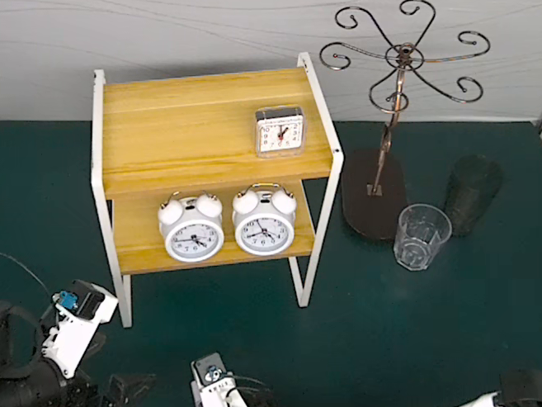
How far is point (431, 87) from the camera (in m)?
0.850
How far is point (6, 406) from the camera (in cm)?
53.8
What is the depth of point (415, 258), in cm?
101.8
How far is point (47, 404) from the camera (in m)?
0.597
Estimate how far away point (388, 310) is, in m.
1.002
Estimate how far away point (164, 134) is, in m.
0.773
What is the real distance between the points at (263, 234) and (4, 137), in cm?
68.3
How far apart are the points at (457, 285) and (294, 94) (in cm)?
54.9
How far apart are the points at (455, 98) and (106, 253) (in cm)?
51.9
